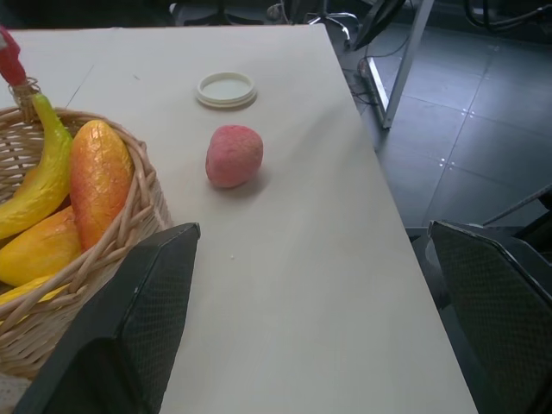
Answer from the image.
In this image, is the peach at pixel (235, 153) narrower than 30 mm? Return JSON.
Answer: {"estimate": false}
